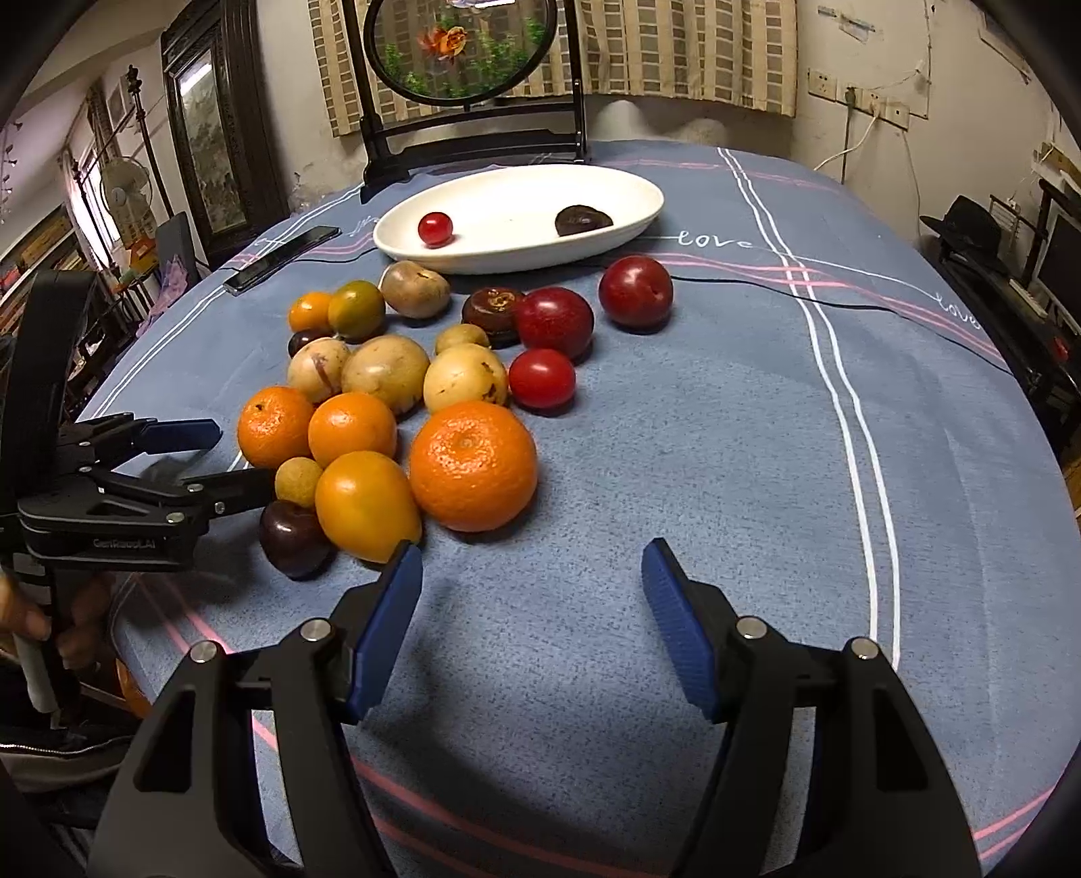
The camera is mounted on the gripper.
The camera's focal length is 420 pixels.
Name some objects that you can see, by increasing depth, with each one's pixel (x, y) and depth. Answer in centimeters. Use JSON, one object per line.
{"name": "yellow-orange tomato", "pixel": [365, 504], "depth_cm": 12.7}
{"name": "dark purple fruit", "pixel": [292, 538], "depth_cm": 13.0}
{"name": "red cherry tomato", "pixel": [539, 379], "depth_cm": 17.5}
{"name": "brown potato", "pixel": [392, 369], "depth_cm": 17.9}
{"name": "dark purple fruit", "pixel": [492, 309], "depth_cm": 21.8}
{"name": "brown potato", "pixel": [414, 291], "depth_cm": 23.2}
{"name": "yellow-orange tomato", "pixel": [310, 311], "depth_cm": 24.2}
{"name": "dark purple fruit", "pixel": [577, 219], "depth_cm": 27.8}
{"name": "red cherry tomato", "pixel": [436, 229], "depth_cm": 31.0}
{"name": "white oval plate", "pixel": [503, 219], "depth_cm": 35.2}
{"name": "black smartphone", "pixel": [263, 267], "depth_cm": 38.5}

